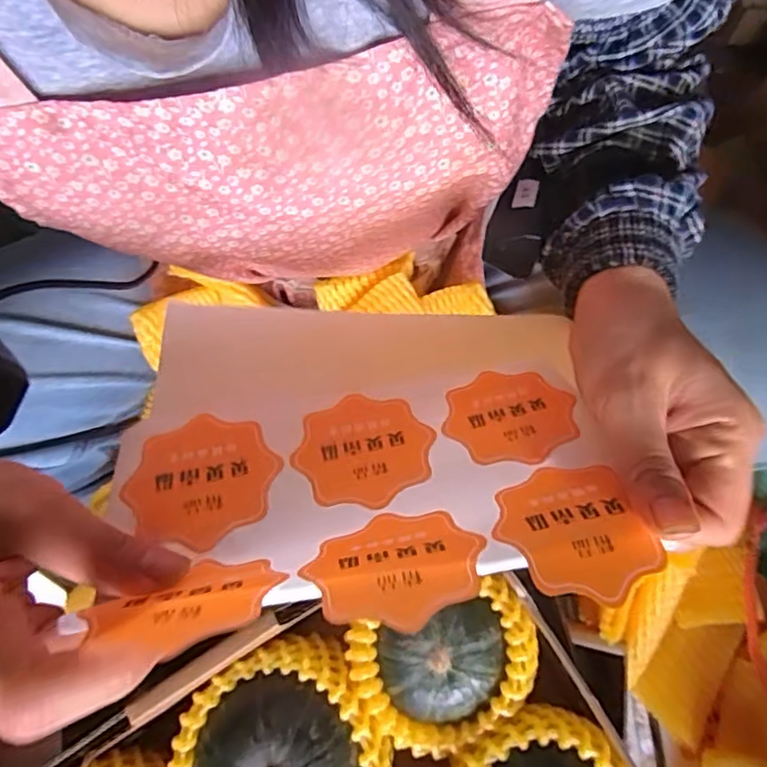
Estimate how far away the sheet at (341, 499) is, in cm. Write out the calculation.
Opposite edges: (108, 513), (655, 535)
Physical span ≈ 23.3 cm
Span in the image = sqrt((655 - 108)^2 + (535 - 513)^2) = 547 px
Focal length ≈ 600 px
Distance = focal length * physical span / span in the image = 600 * 23.3 / 547 = 25.6 cm
